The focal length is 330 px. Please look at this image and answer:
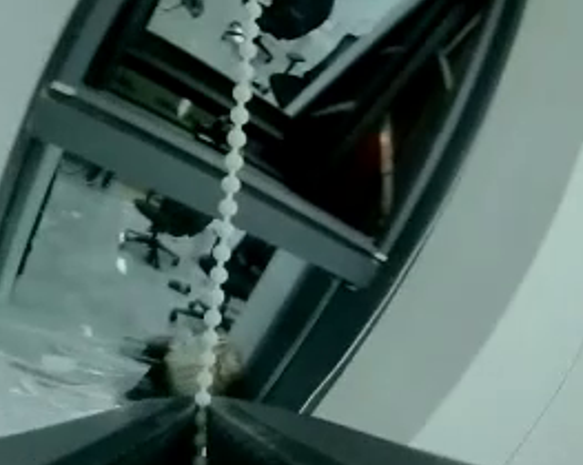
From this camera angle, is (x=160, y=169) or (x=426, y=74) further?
(x=426, y=74)

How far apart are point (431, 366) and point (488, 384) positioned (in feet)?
0.433

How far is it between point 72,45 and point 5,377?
60.5 cm

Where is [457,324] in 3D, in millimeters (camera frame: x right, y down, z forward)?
(295, 157, 570)

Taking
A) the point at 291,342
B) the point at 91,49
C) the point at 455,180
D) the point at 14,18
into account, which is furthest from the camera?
the point at 291,342

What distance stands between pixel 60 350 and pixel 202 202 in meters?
0.409

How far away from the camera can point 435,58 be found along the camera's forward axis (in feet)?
2.529

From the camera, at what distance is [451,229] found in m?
0.650

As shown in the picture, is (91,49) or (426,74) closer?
(91,49)

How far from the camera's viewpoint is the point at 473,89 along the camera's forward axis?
686mm

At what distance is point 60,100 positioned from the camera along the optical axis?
0.391 m

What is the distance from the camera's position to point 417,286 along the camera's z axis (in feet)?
2.163

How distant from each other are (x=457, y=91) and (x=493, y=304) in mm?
451

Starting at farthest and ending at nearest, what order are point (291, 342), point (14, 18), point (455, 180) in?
point (291, 342)
point (455, 180)
point (14, 18)

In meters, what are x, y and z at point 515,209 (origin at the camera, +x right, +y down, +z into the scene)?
(0.396, -0.041, 0.563)

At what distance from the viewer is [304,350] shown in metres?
0.799

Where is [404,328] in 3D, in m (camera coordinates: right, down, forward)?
(0.223, 0.184, 0.644)

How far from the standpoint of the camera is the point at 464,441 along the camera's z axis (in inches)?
24.55

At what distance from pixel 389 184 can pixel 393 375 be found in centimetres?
40.6

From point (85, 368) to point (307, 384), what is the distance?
1.623 feet

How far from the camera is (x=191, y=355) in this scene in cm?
81.6

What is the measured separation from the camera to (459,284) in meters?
0.597

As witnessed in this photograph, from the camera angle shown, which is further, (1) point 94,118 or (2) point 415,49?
(2) point 415,49
